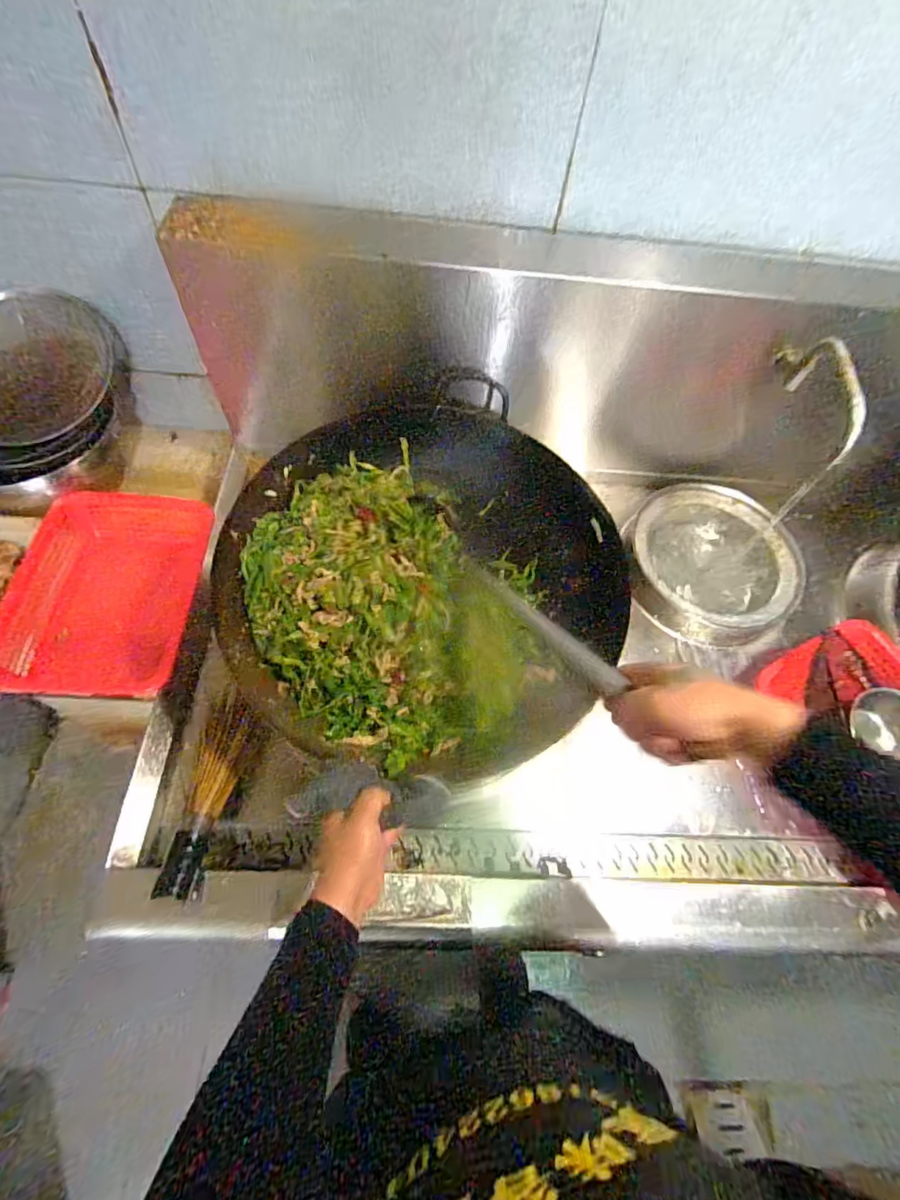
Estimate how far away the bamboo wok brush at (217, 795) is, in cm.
66.7
